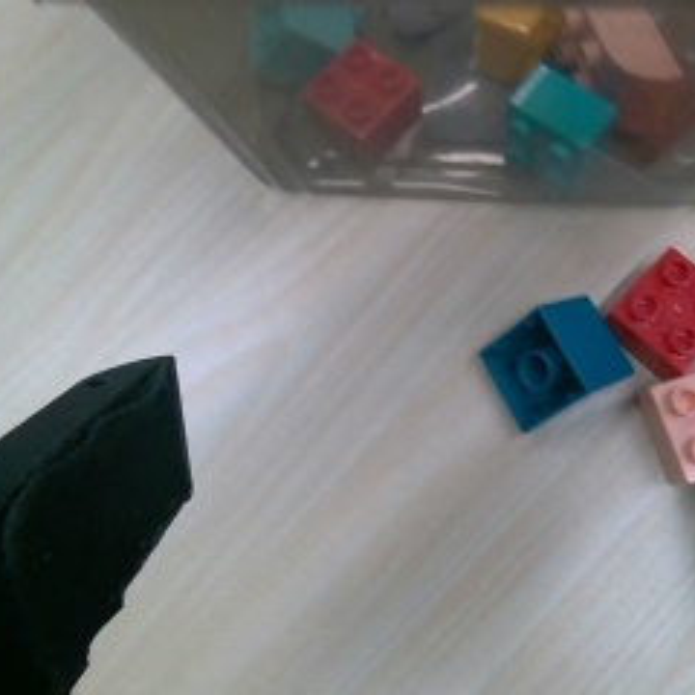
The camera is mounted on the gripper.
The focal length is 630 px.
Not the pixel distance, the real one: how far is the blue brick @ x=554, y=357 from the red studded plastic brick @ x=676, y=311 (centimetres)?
About 4.3 centimetres.
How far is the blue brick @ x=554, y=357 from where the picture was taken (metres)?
About 0.200 metres.
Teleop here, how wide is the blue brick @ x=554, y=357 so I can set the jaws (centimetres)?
About 4.1 centimetres.
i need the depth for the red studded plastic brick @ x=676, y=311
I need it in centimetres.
About 20.3 centimetres.
